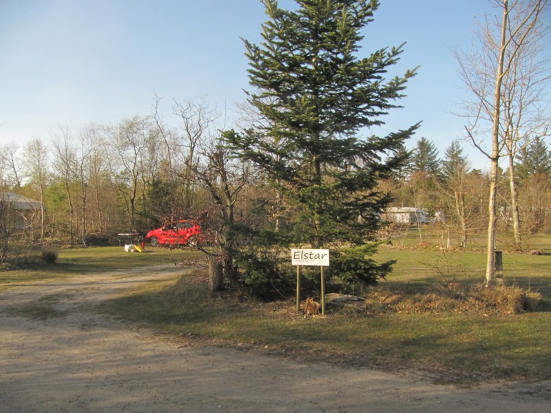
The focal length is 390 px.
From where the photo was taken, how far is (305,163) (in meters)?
9.30

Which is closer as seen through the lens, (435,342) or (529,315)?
(435,342)

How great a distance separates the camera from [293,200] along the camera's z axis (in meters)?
8.73

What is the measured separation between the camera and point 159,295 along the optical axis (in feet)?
34.6

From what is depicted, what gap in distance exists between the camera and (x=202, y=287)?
10148 millimetres

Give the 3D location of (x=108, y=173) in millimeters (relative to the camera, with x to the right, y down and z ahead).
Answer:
(-18813, -3685, 43906)

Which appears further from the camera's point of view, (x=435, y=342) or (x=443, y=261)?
(x=443, y=261)

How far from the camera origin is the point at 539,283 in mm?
12047

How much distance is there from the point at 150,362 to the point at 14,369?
179 centimetres

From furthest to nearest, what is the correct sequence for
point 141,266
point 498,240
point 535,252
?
point 498,240, point 535,252, point 141,266

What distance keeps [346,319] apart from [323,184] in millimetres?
2888

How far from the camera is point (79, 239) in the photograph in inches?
1267

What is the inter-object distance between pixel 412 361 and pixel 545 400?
1607 millimetres

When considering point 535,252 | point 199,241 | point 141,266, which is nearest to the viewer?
point 199,241

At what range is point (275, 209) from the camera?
9.75 meters

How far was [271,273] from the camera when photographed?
30.0 ft

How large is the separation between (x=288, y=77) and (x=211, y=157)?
2.78m

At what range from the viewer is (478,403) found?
13.6 ft

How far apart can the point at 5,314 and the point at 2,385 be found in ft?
16.6

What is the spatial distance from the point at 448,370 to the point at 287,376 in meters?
2.13

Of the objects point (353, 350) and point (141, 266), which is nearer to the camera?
point (353, 350)

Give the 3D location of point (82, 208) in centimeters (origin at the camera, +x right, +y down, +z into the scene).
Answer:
(-1739, 22, 3522)

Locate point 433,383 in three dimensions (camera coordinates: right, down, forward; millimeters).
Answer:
(1915, 2140, 4723)
